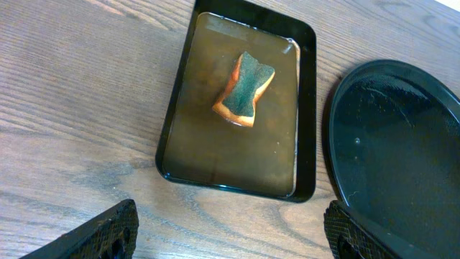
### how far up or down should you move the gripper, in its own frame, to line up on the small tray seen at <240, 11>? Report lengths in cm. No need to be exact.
up: 8

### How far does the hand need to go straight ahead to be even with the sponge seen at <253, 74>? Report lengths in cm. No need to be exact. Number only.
24

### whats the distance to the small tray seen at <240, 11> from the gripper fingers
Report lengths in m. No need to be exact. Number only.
0.33

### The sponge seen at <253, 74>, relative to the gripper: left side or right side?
right

